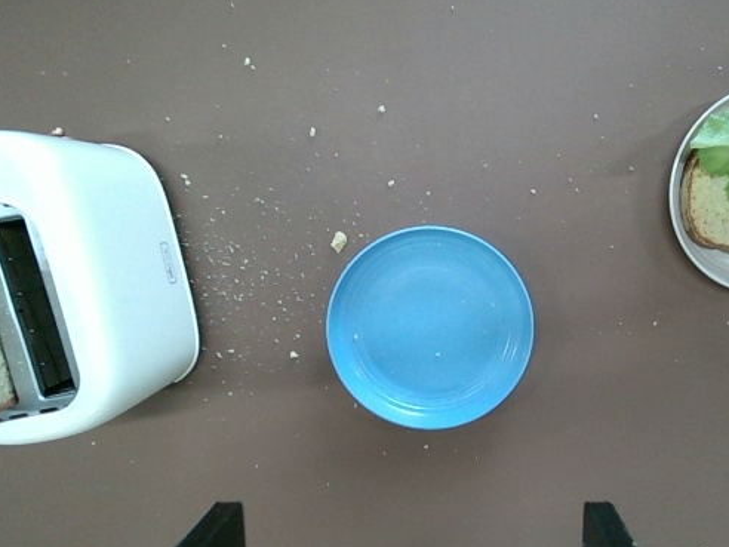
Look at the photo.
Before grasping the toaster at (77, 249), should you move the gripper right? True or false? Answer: False
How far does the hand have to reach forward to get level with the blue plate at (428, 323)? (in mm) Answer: Estimated 404 millimeters.
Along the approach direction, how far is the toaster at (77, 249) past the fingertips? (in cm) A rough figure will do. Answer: Something like 24 centimeters.
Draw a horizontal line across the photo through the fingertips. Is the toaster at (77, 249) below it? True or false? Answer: False.
